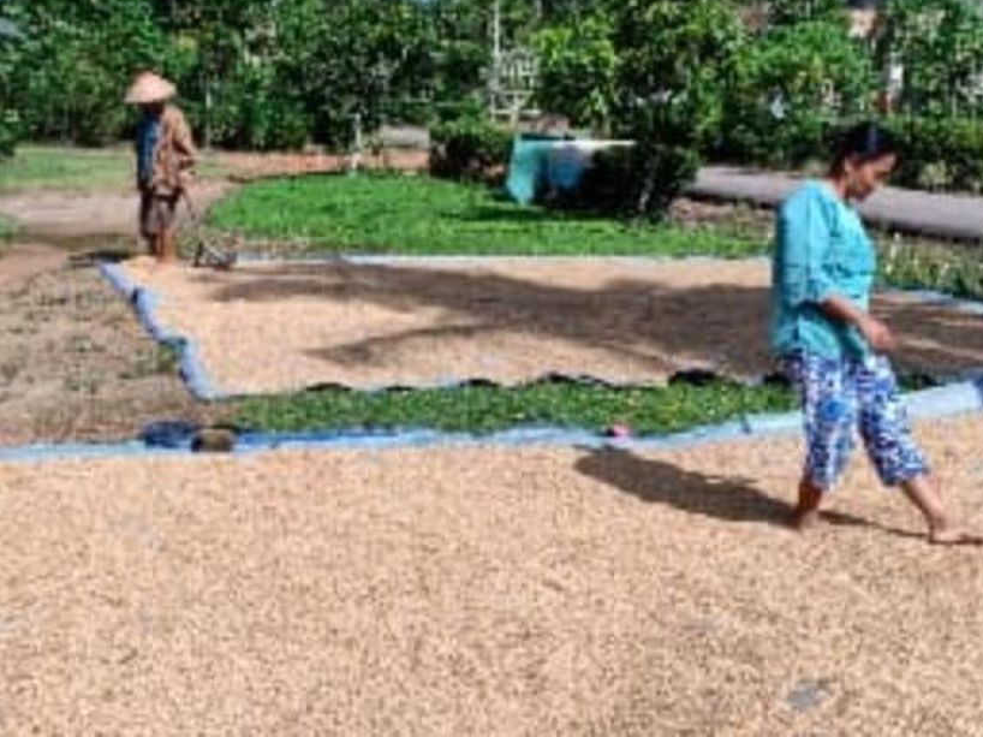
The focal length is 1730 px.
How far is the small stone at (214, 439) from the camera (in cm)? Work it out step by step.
Opposite edges: (192, 439), (236, 440)
Physical span ≈ 17.0 cm
Span in the image = √((236 − 192)² + (440 − 439)²) = 44 px
Depth = focal length × physical span / span in the image = 1730 × 17.0 / 44 = 668.4 cm
